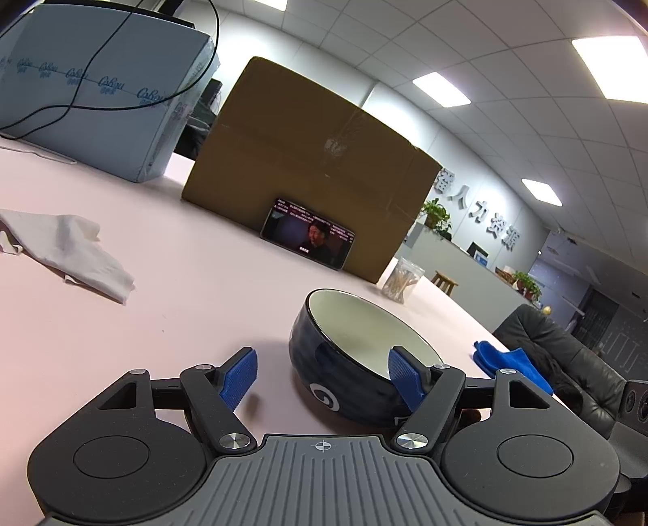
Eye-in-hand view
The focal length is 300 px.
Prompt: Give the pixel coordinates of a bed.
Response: not visible

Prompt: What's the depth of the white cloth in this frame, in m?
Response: 0.16 m

